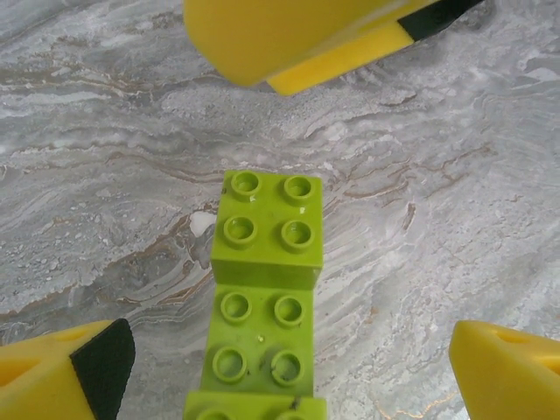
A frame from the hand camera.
The real-world width of the green toy block near [267, 245] is close to 0.032 metres.
The lime-green lego brick near [205, 404] has a depth from the camera of 0.080 metres.
